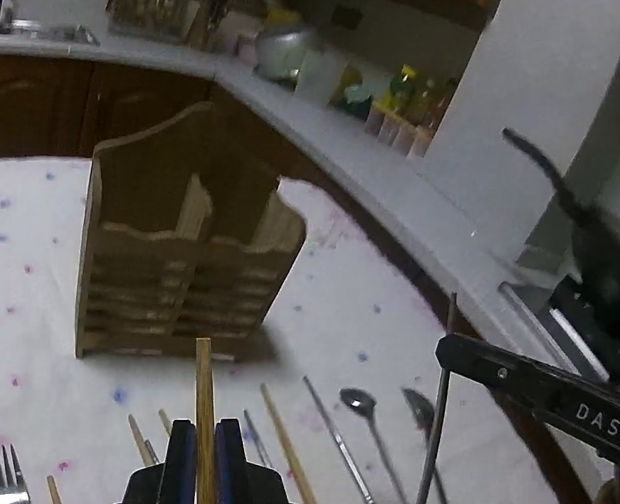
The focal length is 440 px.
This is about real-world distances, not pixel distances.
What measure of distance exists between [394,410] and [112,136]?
3.783 feet

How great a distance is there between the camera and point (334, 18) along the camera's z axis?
165.5 cm

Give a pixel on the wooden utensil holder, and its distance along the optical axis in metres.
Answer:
(184, 273), 0.285 metres

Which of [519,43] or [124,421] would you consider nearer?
[124,421]

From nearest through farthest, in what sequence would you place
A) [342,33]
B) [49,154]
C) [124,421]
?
[124,421]
[49,154]
[342,33]

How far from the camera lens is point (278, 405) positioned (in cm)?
34.1

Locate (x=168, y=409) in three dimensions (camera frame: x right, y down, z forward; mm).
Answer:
(-99, 112, 287)

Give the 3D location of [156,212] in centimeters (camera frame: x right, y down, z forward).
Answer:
(-11.3, -3.1, 31.3)

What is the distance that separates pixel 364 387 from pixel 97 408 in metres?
0.245

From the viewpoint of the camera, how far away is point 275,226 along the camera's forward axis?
1.089 feet

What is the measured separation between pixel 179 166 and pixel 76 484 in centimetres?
22.7

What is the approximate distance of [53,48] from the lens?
0.949 meters

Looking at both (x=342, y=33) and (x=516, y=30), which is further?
(x=342, y=33)

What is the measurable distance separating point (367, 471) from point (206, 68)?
123.1 centimetres

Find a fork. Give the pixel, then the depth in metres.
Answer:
(5,487), 0.180 metres

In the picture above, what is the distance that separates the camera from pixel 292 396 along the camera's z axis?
0.354m

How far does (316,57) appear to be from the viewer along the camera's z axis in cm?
123.8

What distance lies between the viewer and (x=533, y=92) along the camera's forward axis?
81.1 centimetres

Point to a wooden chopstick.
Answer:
(204,380)

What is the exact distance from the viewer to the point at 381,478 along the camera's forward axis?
1.059ft
